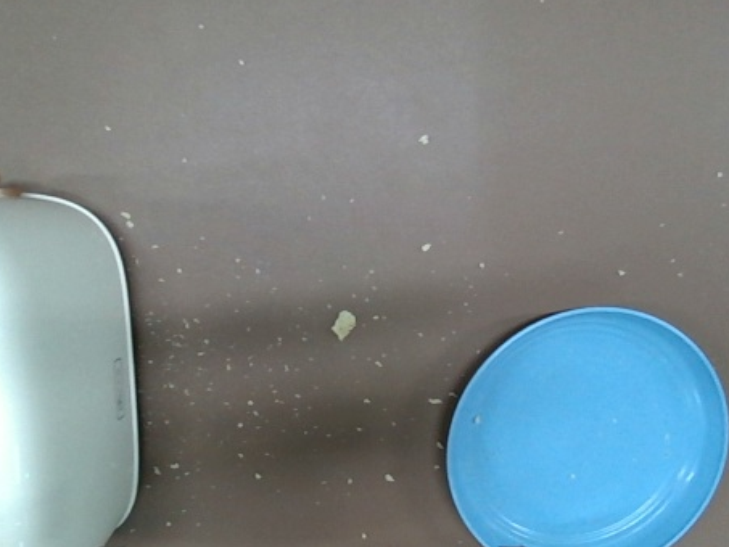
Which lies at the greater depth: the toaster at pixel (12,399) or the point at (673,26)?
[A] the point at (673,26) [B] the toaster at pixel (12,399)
[A]
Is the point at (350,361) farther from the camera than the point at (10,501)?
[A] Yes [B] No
[A]
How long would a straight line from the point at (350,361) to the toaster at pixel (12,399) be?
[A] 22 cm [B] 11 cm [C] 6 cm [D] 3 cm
[A]
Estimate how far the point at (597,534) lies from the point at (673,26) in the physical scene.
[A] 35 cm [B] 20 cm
[A]
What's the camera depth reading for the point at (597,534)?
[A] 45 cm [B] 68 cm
[A]
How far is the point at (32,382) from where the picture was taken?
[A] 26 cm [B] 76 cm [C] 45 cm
[A]
